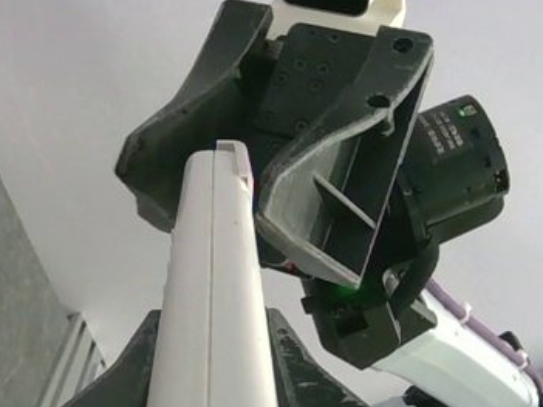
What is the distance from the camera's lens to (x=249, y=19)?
274 millimetres

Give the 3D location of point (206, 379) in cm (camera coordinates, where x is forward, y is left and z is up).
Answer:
(8.3, 0.8, -2.2)

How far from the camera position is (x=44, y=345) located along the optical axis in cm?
68.3

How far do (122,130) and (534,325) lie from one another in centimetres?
57.4

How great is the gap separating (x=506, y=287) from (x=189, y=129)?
72.6 centimetres

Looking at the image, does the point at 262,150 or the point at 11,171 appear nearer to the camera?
the point at 262,150

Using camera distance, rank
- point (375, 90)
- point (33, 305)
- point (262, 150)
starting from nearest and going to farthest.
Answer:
point (375, 90) < point (262, 150) < point (33, 305)

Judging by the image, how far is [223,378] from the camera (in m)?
0.083

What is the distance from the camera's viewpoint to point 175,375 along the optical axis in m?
0.085

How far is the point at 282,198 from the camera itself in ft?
0.632

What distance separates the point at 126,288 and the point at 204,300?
732mm

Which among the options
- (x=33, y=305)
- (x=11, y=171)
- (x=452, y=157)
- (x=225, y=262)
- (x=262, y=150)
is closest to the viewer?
(x=225, y=262)

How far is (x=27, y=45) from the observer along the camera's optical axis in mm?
717

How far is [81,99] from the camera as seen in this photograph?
739mm

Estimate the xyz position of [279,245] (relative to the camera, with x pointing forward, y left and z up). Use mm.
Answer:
(205, -2, -13)

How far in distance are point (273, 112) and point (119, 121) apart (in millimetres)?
511

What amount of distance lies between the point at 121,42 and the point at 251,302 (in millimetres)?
672

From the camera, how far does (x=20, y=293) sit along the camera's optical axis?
2.192ft

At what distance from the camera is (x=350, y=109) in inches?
9.19

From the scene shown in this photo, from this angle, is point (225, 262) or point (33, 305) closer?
point (225, 262)

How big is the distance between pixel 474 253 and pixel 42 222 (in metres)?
0.521

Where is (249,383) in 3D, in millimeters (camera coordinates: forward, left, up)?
(83, 3, -23)

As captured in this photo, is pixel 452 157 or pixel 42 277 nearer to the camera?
pixel 452 157
